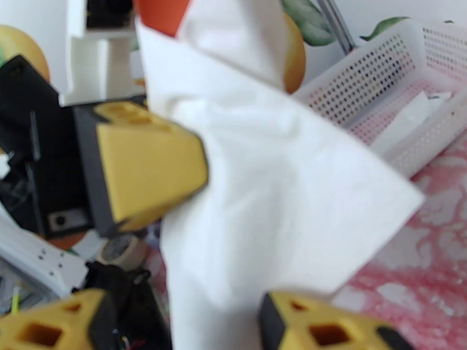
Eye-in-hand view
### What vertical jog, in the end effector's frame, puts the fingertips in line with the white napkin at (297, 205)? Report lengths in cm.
2.4 cm up.

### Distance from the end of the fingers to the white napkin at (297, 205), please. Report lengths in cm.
4.3 cm.

